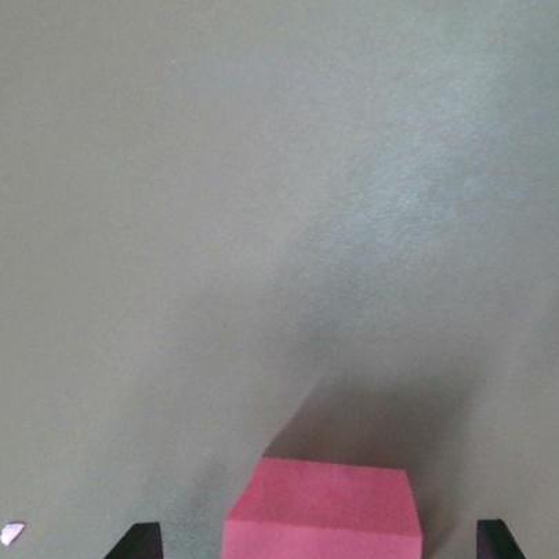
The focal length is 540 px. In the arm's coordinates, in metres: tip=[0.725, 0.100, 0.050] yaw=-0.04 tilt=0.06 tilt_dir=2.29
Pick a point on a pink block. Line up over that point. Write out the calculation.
Pink block: pixel (320, 544)
Spot straight below the gripper: (321, 527)
Error right in the image ≈ 0.000 m
Error up in the image ≈ -0.002 m
Image right, in the arm's axes = (cos(yaw), sin(yaw)) = (cos(-0.04), sin(-0.04)) = (0.999, -0.040)
Image up, in the arm's axes = (-sin(yaw), cos(yaw)) = (0.040, 0.999)
Move = error right × image right + error up × image up = 0.000 × (0.999, -0.040) + (-0.002) × (0.040, 0.999) = (0.000, -0.002) m
Goal = tip + move = (0.725, 0.100) + (0.000, -0.002) = (0.725, 0.098) m
Distance to move = √(0.000² + (-0.002)²) = 0.002 m
Already lined up (within 0.02 m)? 0.002 < 0.02, so yes
